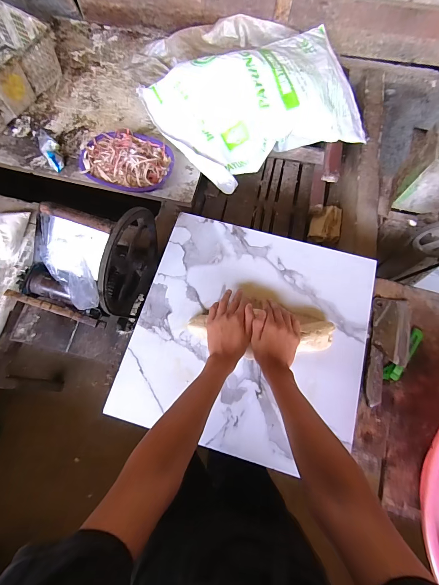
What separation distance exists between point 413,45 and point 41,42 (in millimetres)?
1457

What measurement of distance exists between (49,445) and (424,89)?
2.277 metres

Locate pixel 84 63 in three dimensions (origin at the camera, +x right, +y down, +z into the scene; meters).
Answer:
(-0.557, -0.943, 1.208)

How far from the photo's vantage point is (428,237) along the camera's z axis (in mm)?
919

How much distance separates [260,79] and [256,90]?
0.112 feet

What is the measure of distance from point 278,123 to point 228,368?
2.668 ft

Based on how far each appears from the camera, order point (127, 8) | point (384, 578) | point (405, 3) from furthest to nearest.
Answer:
point (127, 8) → point (405, 3) → point (384, 578)

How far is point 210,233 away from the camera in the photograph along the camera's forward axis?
2.385 feet

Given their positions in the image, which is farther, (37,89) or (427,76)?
(427,76)

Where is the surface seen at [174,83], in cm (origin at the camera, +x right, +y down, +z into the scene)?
(-14.7, -67.8, 95.1)

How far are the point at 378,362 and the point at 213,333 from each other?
1.182ft

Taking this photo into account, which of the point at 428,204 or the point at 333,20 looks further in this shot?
the point at 333,20

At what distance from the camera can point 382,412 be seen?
2.024ft

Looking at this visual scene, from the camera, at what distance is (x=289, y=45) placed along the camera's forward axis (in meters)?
1.036

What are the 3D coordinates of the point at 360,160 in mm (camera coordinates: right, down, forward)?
(521, -489, 1090)

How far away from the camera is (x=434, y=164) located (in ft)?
2.541

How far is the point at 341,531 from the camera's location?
30.6 cm

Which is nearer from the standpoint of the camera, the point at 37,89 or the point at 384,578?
the point at 384,578

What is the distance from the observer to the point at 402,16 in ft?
3.716

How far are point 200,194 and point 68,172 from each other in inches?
19.11

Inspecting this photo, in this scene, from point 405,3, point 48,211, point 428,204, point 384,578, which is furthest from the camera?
point 405,3

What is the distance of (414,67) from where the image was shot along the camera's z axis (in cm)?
126.6

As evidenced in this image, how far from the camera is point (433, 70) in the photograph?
4.164ft
